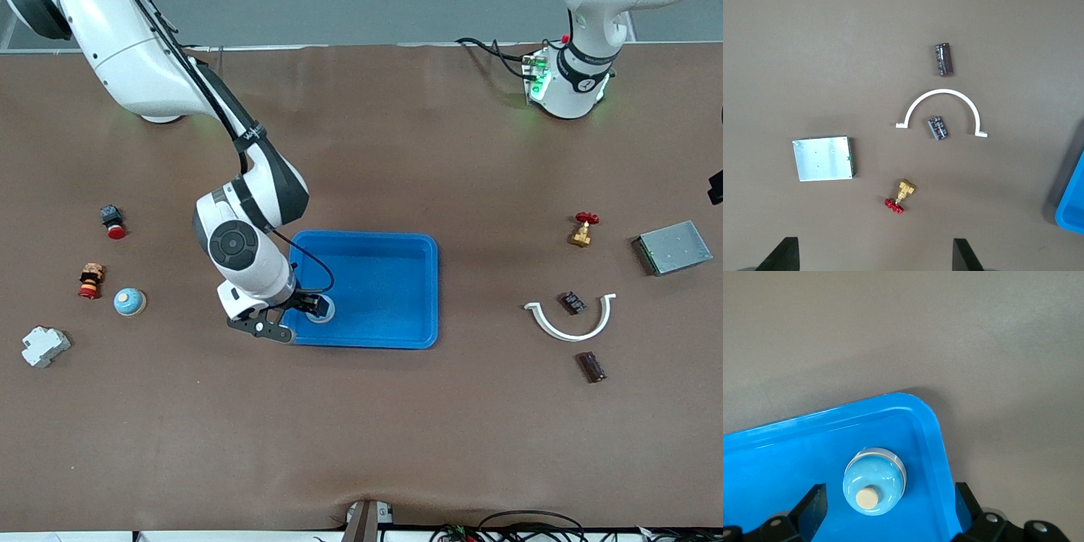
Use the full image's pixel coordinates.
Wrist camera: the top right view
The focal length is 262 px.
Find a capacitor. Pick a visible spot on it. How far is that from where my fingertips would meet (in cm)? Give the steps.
Where the fingertips would meet: pixel (875, 252), depth ≈ 16.4 cm
Capacitor: pixel (944, 59), depth ≈ 52.9 cm
Ahead = object depth − fingertip depth = 52.9 − 16.4 = 36.5 cm
Right of the fingertips ≈ 11.6 cm
Down from the fingertips ≈ -25.5 cm
Distance = √(ahead² + right² + down²) = √(36.5² + 11.6² + (-25.5)²) = 46.0 cm
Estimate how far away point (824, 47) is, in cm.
57.3
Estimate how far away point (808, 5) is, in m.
0.56
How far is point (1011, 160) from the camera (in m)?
0.59
